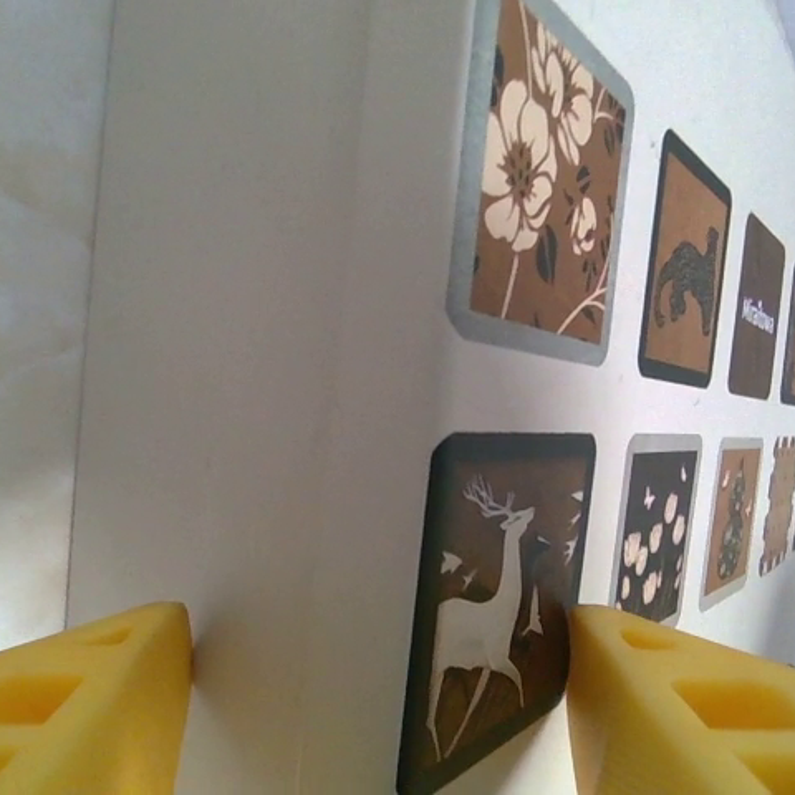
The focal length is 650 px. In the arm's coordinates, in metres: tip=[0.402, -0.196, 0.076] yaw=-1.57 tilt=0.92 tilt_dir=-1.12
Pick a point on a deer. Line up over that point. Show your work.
Deer: at (472, 630)
Where the gripper would land: (373, 640)
Error right in the picture ≈ -0.010 m (as if seen from straight overhead; perspective puts the point's pixel right of the landing spot)
Error up in the picture ≈ 0.012 m
Picture right, in the arm's axes = (cos(yaw), sin(yaw)) = (cos(-1.57), sin(-1.57)) = (0.001, -1.000)
Picture up, in the arm's axes = (-sin(yaw), cos(yaw)) = (1.000, 0.001)
Move = error right × picture right + error up × picture up = -0.010 × (0.001, -1.000) + 0.012 × (1.000, 0.001) = (0.012, 0.010) m
Goal = tip + move = (0.402, -0.196) + (0.012, 0.010) = (0.414, -0.186) m
Length of the move = √(0.012² + 0.010²) = 0.016 m
Lined up already (within 0.02 m)? 0.016 < 0.02, so yes
